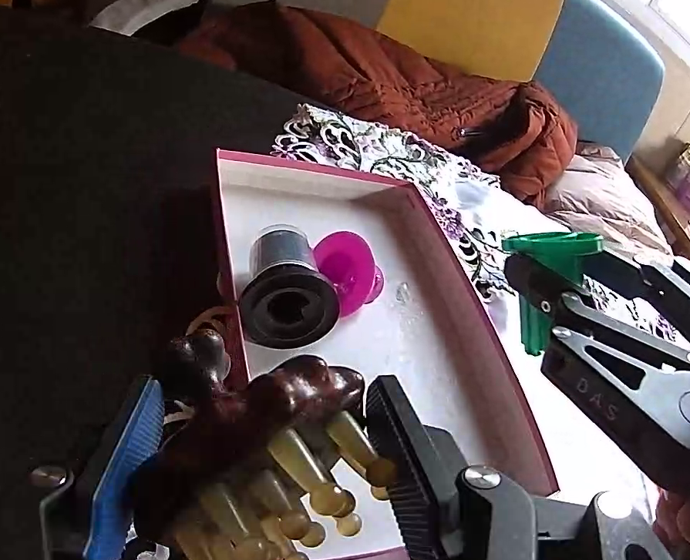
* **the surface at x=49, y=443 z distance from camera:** 189 mm.
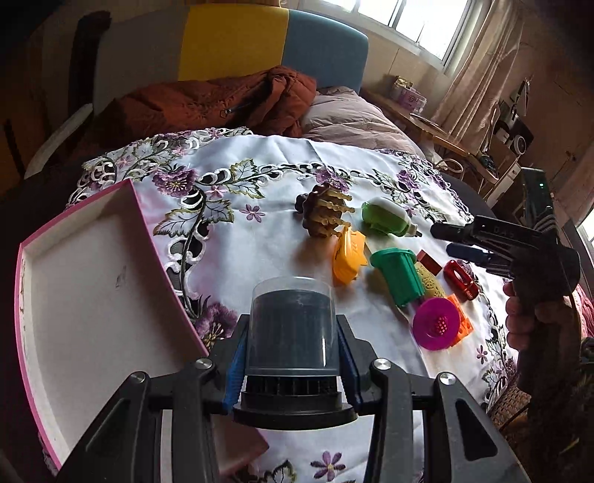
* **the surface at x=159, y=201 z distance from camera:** 235 mm.
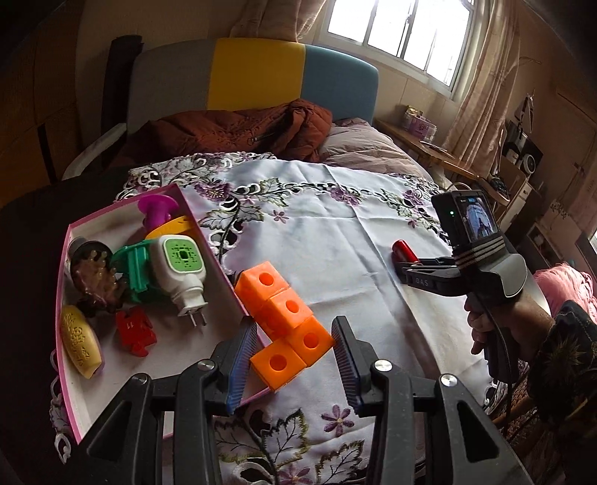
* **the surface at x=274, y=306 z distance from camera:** 108 mm.
